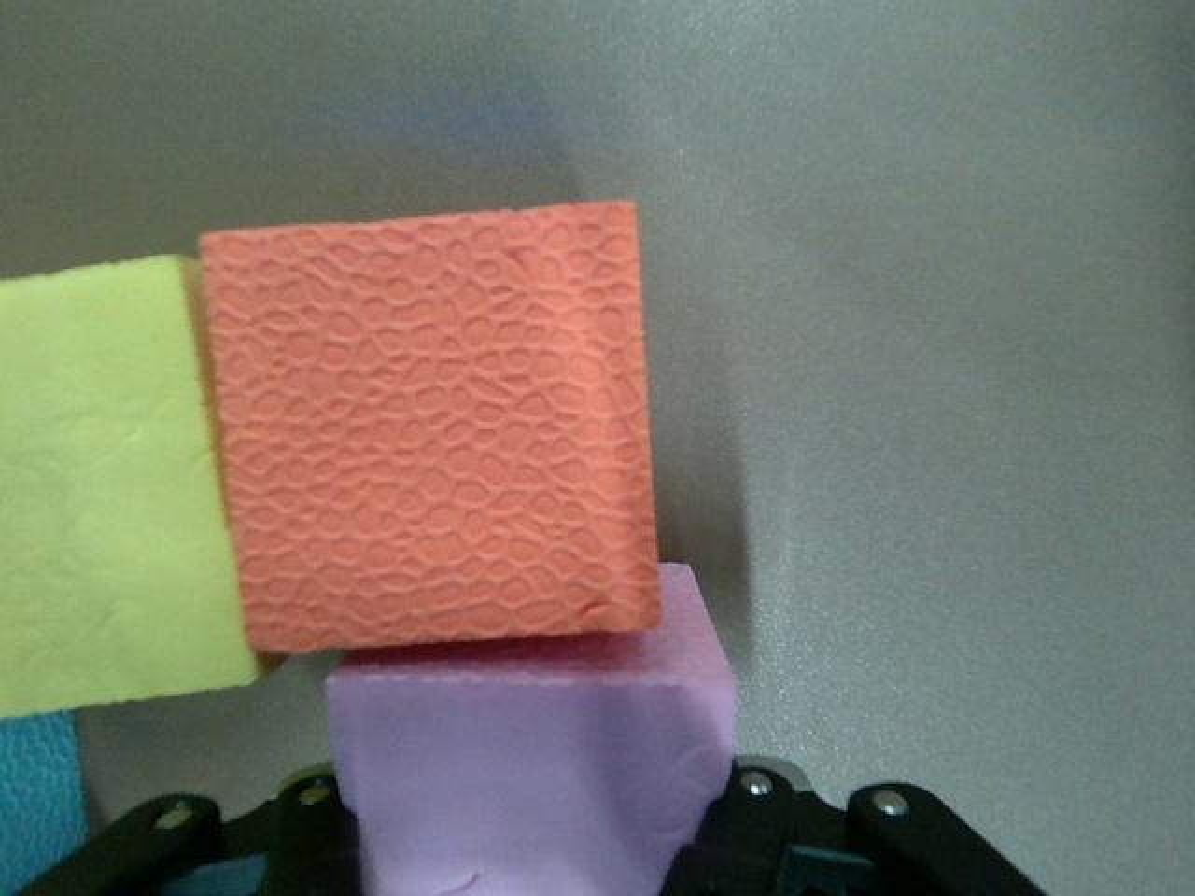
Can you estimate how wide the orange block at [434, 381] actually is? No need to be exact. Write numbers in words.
two inches

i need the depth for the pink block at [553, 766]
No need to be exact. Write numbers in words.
four inches

